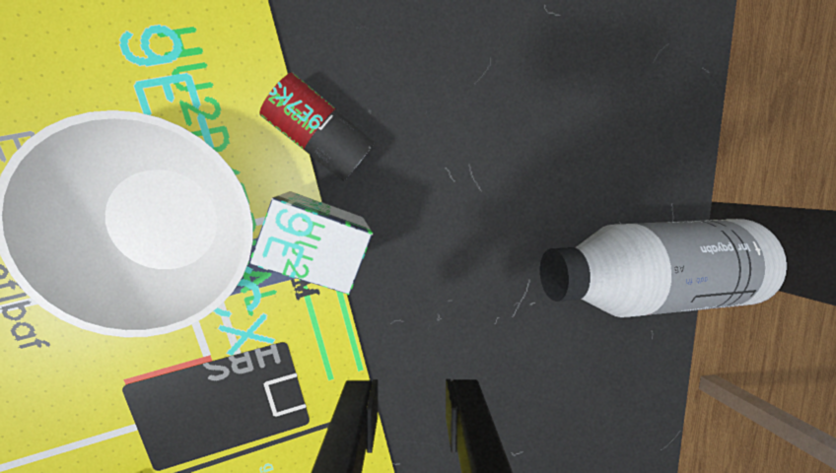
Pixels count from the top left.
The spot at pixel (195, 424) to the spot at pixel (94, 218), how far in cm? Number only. 12.1
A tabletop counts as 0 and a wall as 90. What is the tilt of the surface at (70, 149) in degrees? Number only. 67
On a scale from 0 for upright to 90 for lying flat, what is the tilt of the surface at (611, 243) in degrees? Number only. 24
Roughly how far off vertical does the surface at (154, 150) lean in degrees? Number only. 42
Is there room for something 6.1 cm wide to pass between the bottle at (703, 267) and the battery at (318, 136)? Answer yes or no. yes
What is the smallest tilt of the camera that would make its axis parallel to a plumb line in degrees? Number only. 15
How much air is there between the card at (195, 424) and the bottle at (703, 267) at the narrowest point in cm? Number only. 15.2
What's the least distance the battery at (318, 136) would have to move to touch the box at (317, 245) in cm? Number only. 1.5
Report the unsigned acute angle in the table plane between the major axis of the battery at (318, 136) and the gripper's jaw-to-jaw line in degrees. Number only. 39
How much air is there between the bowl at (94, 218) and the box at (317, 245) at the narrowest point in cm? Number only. 0.4
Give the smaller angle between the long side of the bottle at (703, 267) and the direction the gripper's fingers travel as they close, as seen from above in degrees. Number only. 1
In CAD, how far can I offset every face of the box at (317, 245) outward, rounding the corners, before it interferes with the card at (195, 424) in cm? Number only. 5.4
